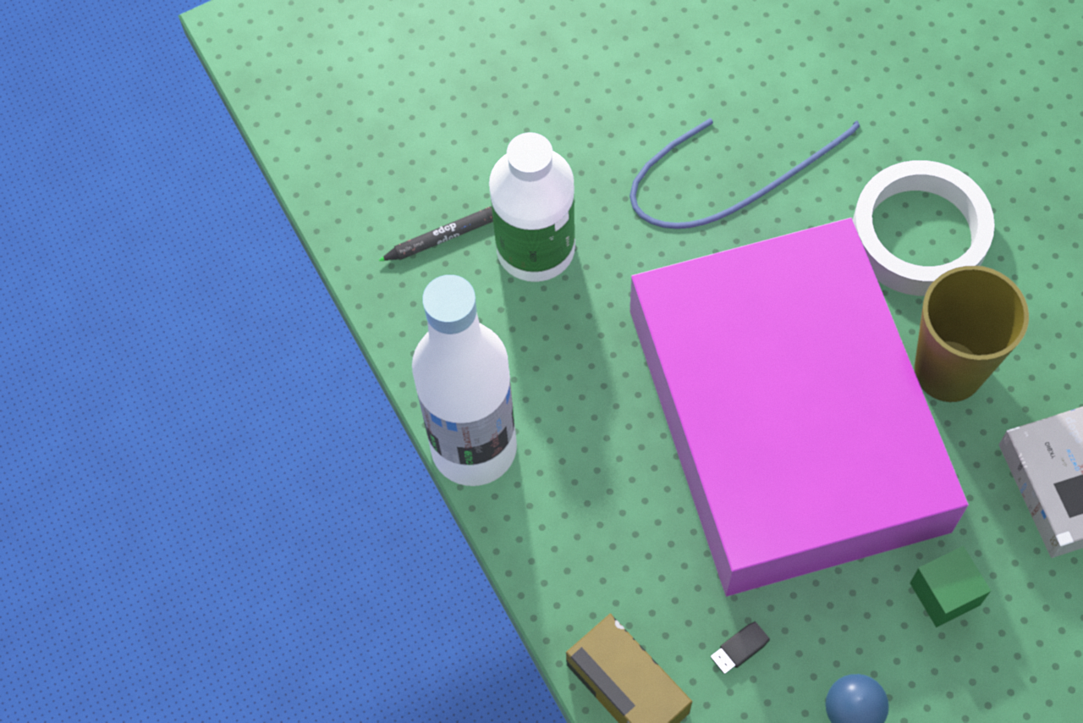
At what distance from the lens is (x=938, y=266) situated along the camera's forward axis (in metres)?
1.226

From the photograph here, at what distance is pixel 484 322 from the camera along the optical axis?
124.3 centimetres

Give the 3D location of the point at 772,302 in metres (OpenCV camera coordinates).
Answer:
(0.157, -0.040, 1.180)

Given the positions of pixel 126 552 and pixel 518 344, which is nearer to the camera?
pixel 518 344

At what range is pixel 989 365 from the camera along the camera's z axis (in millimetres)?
1132

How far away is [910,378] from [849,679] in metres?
0.205

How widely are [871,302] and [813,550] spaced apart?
18.1 centimetres

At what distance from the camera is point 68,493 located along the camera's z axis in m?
2.014

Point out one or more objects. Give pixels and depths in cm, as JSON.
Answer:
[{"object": "box", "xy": [626, 676], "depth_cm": 109.9}, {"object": "bottle", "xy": [533, 209], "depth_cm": 116.7}]

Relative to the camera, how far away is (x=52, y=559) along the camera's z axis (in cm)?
198.1

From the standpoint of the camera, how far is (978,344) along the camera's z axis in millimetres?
1207

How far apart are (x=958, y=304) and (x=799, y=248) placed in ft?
0.375

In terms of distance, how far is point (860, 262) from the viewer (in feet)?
3.906

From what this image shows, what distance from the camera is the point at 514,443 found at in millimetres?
1185

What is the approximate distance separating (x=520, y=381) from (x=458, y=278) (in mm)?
235

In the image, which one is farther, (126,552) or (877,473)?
(126,552)

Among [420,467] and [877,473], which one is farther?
[420,467]

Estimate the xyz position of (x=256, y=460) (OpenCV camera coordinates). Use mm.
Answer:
(-333, 115, 2025)
